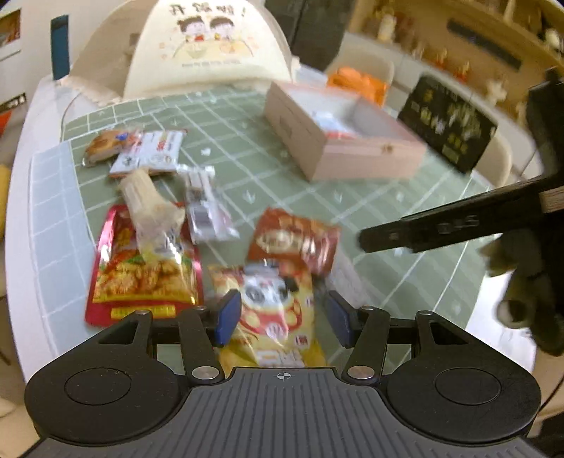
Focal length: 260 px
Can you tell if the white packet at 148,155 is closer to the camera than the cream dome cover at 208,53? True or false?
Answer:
true
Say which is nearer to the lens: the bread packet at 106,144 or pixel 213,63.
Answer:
the bread packet at 106,144
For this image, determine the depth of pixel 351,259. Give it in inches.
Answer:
around 10.1 inches
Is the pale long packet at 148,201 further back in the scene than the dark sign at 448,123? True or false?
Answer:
false
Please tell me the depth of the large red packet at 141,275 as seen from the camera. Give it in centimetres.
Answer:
around 18.0 centimetres
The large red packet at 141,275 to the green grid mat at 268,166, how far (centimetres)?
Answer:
around 21.1 centimetres
